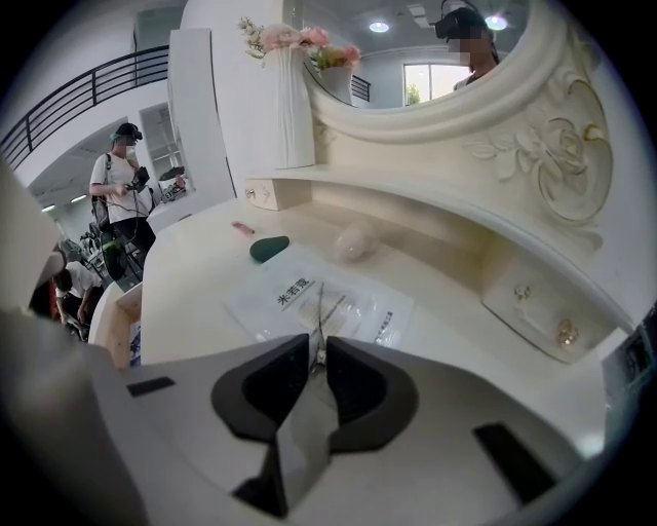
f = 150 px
Would the pink stick be more than 50 cm from the camera in this shot? Reply YES or NO.
NO
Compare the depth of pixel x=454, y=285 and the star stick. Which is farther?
I can't see the star stick here.
